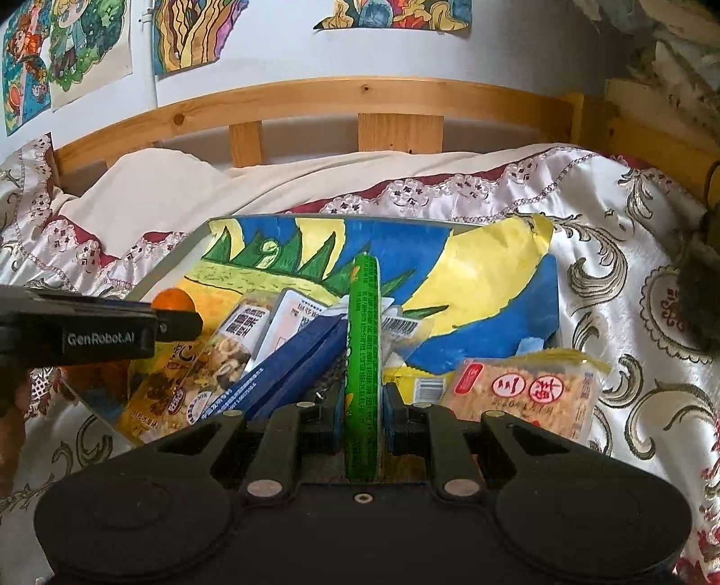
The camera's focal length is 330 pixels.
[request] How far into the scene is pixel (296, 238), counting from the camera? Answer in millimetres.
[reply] 324 millimetres
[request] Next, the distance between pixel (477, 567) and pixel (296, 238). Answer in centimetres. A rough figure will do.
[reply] 32 centimetres
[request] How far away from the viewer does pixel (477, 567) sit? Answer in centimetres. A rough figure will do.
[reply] 4 centimetres
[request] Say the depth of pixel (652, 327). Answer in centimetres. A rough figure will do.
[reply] 17 centimetres
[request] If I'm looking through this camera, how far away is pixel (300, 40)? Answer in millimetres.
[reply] 381 millimetres
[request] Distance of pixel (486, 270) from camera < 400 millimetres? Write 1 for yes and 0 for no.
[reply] 1
